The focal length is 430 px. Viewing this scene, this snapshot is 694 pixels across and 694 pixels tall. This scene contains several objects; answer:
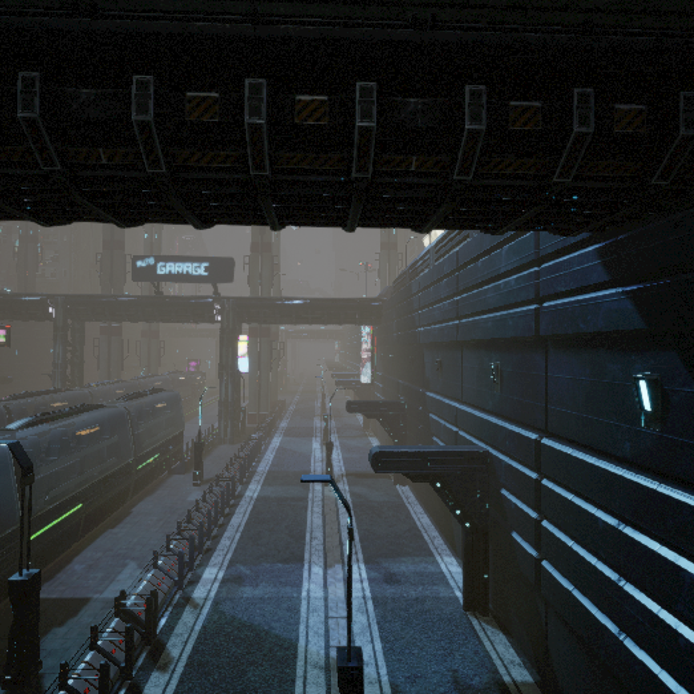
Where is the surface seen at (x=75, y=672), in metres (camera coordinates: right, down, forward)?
(-6.05, 7.19, 9.38)

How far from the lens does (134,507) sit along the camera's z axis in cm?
2097

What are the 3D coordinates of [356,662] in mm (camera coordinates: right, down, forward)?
(158, 5486, 7559)

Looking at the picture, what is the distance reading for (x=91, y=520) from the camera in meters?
17.9

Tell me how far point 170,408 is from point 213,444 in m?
5.66

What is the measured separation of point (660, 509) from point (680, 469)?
0.69 m

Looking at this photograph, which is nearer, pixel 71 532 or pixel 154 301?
pixel 71 532

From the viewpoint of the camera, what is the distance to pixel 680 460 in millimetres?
6650

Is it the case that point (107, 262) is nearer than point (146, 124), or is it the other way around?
point (146, 124)

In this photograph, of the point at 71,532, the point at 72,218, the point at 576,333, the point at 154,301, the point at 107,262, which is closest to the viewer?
the point at 72,218

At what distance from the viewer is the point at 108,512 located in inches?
770

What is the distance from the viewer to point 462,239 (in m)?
17.5

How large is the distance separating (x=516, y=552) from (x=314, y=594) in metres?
6.59

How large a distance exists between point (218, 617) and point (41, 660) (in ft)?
14.4

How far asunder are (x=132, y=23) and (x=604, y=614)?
11826 millimetres

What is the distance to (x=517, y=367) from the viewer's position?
11.9m

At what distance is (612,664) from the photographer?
7832 mm

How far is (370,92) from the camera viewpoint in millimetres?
5083

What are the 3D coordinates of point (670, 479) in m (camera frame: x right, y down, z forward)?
(5.18, 2.11, 7.09)

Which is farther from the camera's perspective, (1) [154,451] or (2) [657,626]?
(1) [154,451]

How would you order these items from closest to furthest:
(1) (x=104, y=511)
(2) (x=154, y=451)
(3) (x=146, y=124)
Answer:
1. (3) (x=146, y=124)
2. (1) (x=104, y=511)
3. (2) (x=154, y=451)

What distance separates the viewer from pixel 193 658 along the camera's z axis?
10.9 meters

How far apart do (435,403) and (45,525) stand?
15689mm
